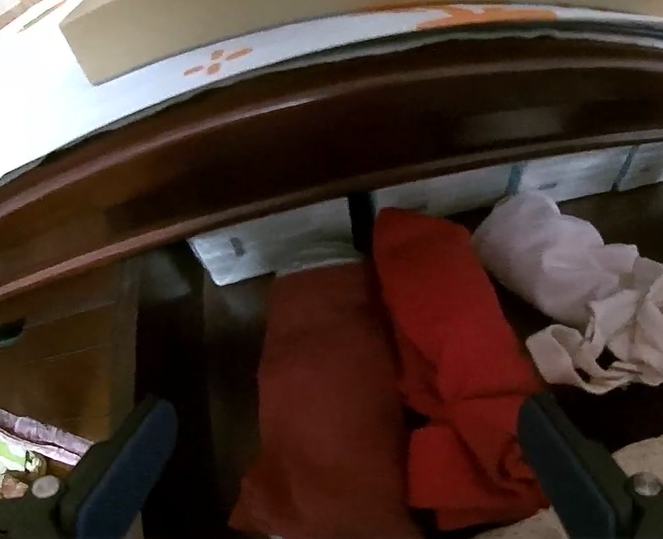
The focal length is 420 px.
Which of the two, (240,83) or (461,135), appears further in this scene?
(461,135)

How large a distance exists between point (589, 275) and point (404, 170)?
13.2 centimetres

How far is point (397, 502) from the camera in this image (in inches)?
4.82

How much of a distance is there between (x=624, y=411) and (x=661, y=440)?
6.8 centimetres

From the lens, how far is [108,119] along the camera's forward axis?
0.11 metres

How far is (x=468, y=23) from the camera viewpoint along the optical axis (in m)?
0.10

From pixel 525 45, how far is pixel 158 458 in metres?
0.16

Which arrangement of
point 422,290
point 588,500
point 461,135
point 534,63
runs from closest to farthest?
point 588,500
point 534,63
point 461,135
point 422,290

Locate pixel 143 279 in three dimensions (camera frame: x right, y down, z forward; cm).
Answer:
(-8.5, 0.4, 17.2)

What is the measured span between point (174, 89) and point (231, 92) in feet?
0.06

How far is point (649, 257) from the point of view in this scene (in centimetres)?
22.3

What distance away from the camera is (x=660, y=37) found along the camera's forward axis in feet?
0.34

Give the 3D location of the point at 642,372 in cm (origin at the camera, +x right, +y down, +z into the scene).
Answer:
(13.0, 4.3, 13.3)

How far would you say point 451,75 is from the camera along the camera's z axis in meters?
0.11

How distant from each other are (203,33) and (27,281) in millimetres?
132

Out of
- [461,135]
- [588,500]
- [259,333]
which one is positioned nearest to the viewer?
[588,500]

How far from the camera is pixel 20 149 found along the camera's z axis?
114 millimetres

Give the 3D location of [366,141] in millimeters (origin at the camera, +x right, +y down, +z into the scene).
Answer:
(11, -41, 129)

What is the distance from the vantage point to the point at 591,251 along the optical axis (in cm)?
20.5

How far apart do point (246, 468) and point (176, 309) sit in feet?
0.29

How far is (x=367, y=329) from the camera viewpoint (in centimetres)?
17.4

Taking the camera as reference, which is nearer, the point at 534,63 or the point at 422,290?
the point at 534,63

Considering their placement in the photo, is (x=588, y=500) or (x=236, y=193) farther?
(x=236, y=193)
